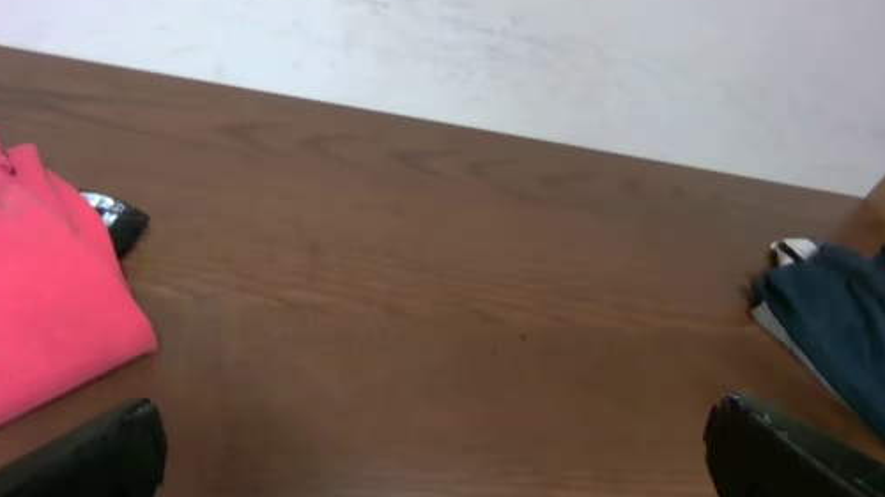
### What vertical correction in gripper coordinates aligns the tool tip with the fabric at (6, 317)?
The gripper should go 13.6 centimeters down.

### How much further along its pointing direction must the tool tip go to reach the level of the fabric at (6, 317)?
Still 22.0 centimeters.

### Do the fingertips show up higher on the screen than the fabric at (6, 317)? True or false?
False.

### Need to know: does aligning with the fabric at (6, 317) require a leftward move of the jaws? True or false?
true

